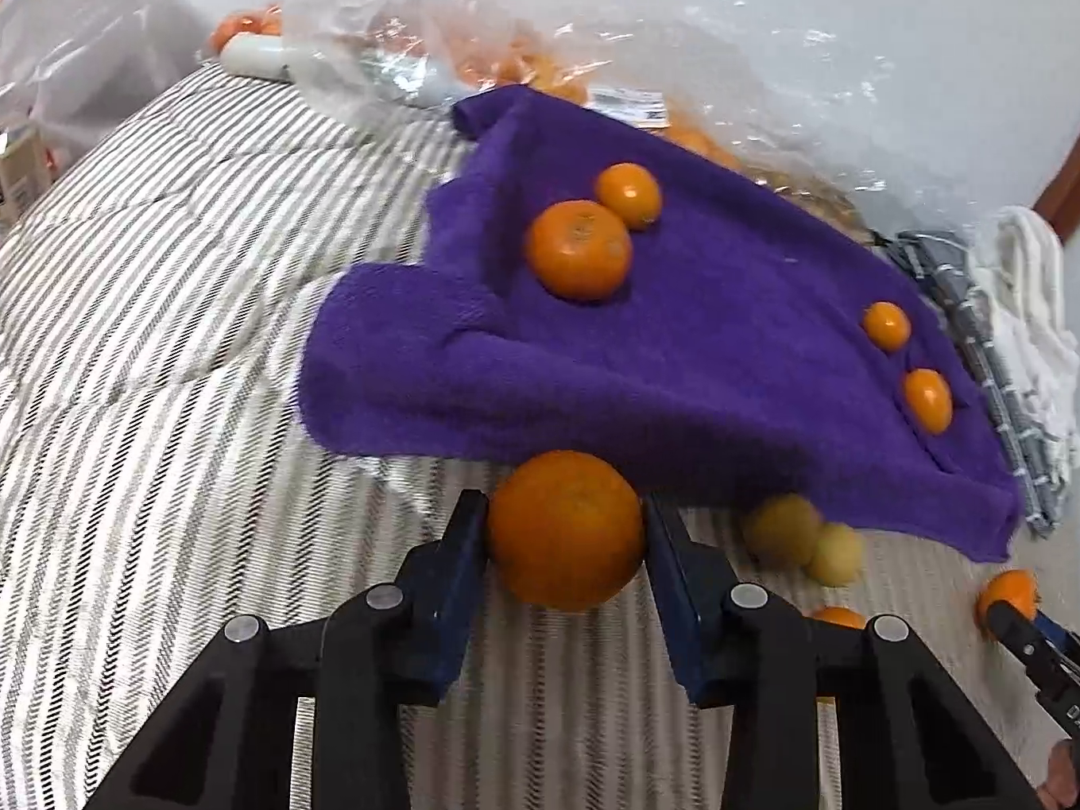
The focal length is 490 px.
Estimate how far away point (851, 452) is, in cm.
14.8
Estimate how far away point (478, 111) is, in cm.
22.7
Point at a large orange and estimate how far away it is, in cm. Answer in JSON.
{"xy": [566, 525], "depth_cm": 9.9}
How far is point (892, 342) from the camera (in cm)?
26.4
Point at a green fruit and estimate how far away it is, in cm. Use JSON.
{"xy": [782, 532], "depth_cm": 14.0}
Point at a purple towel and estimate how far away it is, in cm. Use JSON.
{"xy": [729, 377], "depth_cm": 19.9}
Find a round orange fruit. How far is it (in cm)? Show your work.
Location: (574, 245)
Edges: (525, 250), (631, 250)
Span in the image = 631 − 525 = 106 px
Real span ≈ 4.0 cm
Depth = focal length × real span ÷ span in the image = 490 × 4.0 ÷ 106 = 18.5 cm
